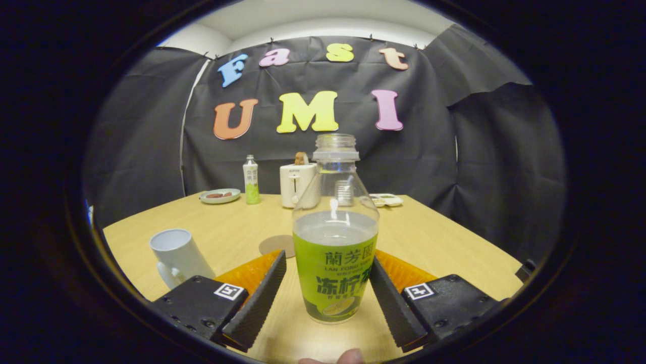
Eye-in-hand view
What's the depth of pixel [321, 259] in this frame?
3.8 in

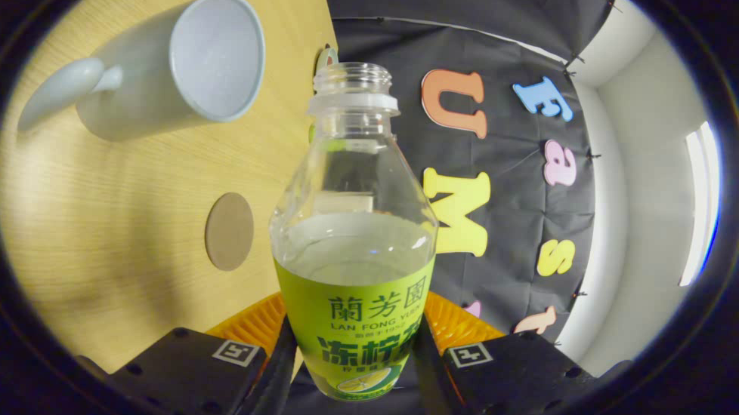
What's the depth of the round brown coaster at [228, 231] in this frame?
11.7 in

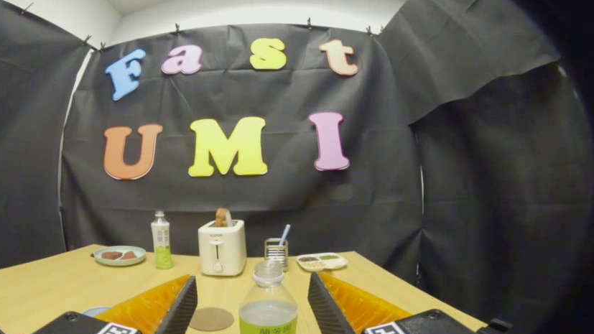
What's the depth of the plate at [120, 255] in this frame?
22.4 in

